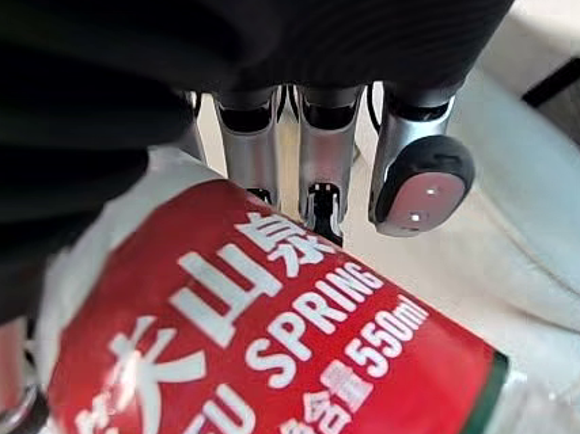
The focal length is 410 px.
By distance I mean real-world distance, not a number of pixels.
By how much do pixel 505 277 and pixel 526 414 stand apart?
24.2cm

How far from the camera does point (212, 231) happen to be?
79 mm

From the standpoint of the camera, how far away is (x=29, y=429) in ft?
0.272

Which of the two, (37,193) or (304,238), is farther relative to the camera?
(304,238)

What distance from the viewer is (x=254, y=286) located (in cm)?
7.3

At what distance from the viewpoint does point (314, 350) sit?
0.067 m

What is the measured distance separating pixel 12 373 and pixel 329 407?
57mm

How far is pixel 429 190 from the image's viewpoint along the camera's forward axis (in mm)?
113

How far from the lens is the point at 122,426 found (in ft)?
0.212

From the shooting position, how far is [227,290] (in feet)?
0.235

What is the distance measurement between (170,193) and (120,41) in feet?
0.131

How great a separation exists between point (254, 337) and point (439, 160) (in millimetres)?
68

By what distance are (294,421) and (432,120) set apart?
0.080 metres

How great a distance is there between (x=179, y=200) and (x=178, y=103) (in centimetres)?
2.6

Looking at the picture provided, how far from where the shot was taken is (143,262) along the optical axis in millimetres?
75

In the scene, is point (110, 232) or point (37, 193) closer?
point (37, 193)

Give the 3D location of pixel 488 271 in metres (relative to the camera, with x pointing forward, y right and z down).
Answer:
(0.281, 0.137, 0.038)

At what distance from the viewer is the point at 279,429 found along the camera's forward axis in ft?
0.197

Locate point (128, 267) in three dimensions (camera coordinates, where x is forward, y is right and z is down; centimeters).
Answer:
(7.5, -2.9, 0.9)

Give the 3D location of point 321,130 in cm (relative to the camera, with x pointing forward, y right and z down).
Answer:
(12.9, 1.0, -2.7)
